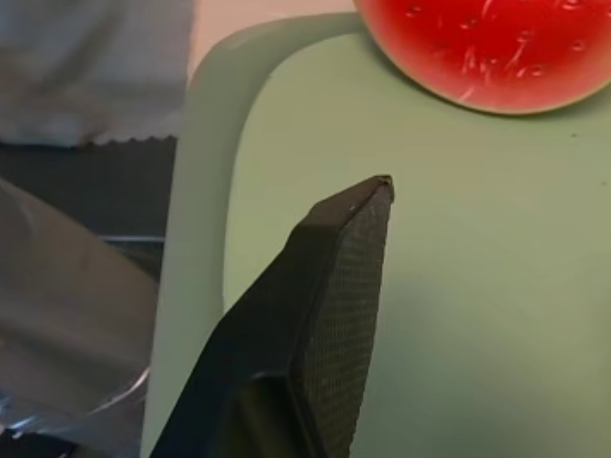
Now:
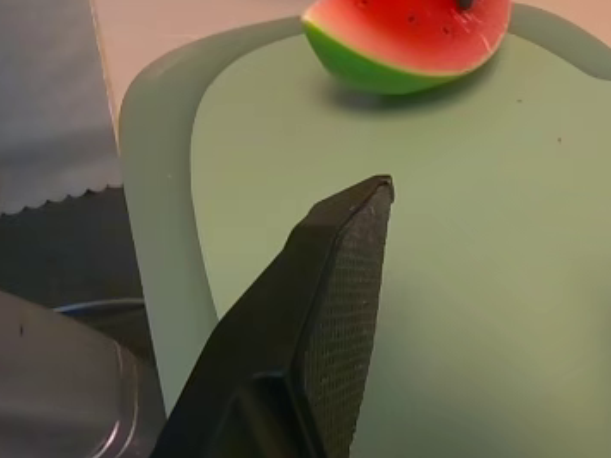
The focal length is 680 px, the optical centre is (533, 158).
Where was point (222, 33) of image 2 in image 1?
[307, 17]
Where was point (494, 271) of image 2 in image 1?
[502, 304]
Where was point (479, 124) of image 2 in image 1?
[527, 153]
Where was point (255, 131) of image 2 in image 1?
[310, 117]
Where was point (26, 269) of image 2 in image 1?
[114, 194]
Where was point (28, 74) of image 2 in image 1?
[153, 17]
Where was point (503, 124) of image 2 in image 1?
[551, 157]
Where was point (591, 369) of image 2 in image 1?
[572, 429]
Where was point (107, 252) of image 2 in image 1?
hidden
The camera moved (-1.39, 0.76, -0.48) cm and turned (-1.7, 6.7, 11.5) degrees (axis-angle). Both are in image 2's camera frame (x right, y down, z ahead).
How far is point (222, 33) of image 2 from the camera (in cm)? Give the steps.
Same point in image 1: (307, 17)
Lens distortion: small
Without the rotation = (307, 17) rotated by (1.7, -6.7, -11.5) degrees = (186, 47)
Parallax in x = 186 − 222 = -36 px
Pixels from centre = 186 − 533 = -347 px
Depth = (focal length × move right − pixels from centre × move ahead) / parallax = (680 × (-1.39) − (-347) × (-0.48)) / (-36) = (-945.2 − 166.56) / (-36) = -1111.76 / (-36) = 30.9 cm
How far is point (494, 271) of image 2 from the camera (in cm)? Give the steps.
Same point in image 1: (502, 304)
Lens distortion: small
Without the rotation = (502, 304) rotated by (1.7, -6.7, -11.5) degrees = (451, 296)
Parallax in x = 451 − 494 = -43 px
Pixels from centre = 451 − 533 = -82 px
Depth = (focal length × move right − pixels from centre × move ahead) / parallax = (680 × (-1.39) − (-82) × (-0.48)) / (-43) = (-945.2 − 39.36) / (-43) = -984.56 / (-43) = 22.9 cm
